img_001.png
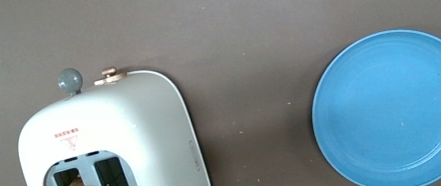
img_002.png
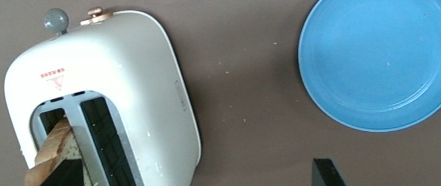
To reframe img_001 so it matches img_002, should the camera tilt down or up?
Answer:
down
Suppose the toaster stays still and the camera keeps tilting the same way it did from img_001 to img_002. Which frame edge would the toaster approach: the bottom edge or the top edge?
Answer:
the top edge
